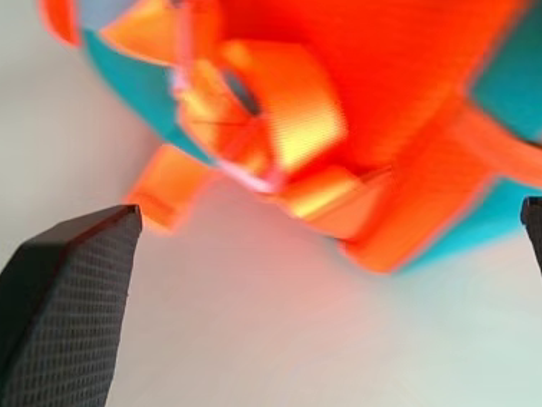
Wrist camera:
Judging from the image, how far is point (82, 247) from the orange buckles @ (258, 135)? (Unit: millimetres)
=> 71 mm
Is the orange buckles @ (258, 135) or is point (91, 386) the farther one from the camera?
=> The orange buckles @ (258, 135)
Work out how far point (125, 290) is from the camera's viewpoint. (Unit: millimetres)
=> 98 mm
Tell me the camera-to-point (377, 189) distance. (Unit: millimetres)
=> 154 mm
